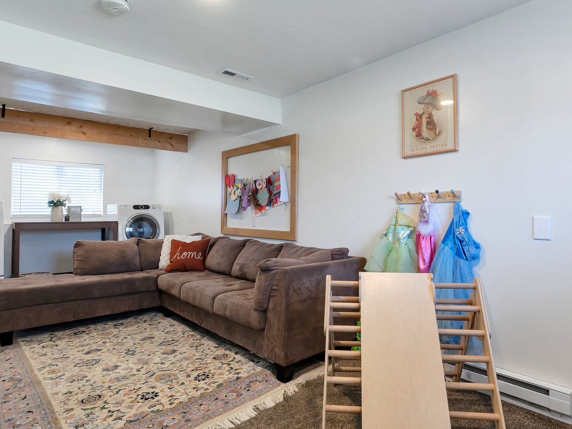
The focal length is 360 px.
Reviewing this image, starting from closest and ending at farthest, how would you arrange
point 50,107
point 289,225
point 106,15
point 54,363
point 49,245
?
1. point 106,15
2. point 54,363
3. point 289,225
4. point 50,107
5. point 49,245

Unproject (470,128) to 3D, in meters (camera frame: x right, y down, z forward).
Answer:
(1.28, -0.59, 2.35)

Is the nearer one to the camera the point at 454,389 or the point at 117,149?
the point at 454,389

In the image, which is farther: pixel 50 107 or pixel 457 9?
pixel 50 107

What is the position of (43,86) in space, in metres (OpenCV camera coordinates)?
(-1.93, -1.03, 3.03)

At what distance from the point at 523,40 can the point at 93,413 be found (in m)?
3.41

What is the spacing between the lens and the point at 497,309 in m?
2.22

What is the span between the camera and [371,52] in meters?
2.83

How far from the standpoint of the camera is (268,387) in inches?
95.2

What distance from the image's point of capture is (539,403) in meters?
1.97

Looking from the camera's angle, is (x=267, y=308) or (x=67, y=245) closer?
(x=267, y=308)

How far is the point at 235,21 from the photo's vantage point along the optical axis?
95.2 inches

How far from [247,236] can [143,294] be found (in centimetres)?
130

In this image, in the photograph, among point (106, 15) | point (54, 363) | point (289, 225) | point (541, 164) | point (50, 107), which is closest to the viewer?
point (541, 164)

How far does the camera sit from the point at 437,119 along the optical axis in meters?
2.52

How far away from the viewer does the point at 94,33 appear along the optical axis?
8.75 ft

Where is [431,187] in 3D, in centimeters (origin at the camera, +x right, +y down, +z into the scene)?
(109, -20, 258)

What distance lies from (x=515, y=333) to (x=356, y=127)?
201 centimetres

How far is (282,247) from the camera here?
367 cm

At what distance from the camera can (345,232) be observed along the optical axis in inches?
129

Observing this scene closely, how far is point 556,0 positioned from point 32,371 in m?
4.24

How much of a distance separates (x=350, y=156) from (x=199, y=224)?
3137 millimetres

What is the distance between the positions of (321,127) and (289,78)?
1.83 feet
